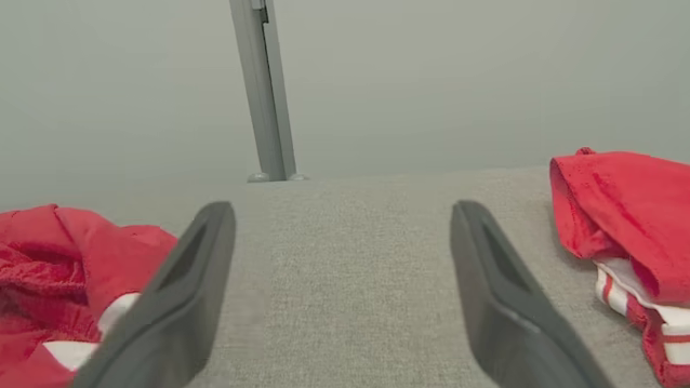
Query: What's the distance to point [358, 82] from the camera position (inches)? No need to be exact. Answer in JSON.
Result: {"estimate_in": 29}
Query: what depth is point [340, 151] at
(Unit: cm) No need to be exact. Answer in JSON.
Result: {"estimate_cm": 80}
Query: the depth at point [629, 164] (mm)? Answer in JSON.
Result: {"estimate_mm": 365}
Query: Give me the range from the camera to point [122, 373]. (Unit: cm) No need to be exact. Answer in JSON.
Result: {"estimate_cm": 7}
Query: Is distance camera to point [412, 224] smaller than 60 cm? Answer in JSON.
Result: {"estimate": true}
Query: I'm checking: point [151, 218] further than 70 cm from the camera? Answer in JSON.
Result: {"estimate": false}
